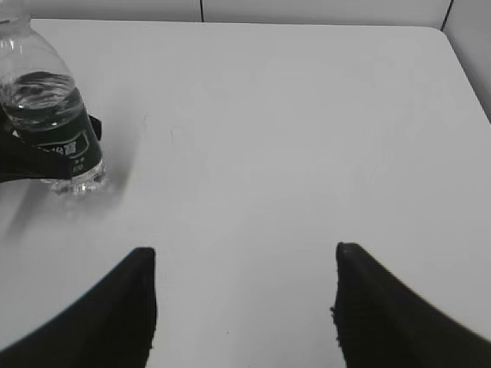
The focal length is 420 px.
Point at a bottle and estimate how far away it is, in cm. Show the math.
Position in the image: (39, 94)
Opposite edges: (4, 110), (71, 76)
Span in the image = sqrt((71 - 4)^2 + (110 - 76)^2) = 75 px
True span ≈ 5.8 cm
Distance from the camera = focal length * true span / span in the image = 420 * 5.8 / 75 = 32.5 cm
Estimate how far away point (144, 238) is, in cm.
41.4
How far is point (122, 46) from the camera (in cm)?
63.2
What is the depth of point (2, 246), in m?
0.41
